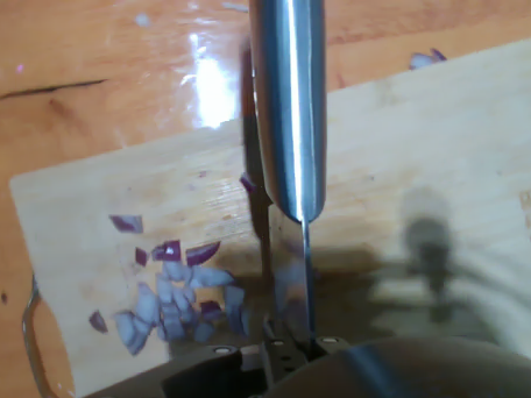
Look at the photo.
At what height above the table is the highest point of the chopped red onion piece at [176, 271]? roughly 22 millimetres
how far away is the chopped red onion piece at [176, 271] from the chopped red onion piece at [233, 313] roughly 44 millimetres
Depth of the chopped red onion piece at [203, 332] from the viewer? roughly 326 millimetres
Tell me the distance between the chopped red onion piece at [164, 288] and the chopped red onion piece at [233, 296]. roughly 43 millimetres
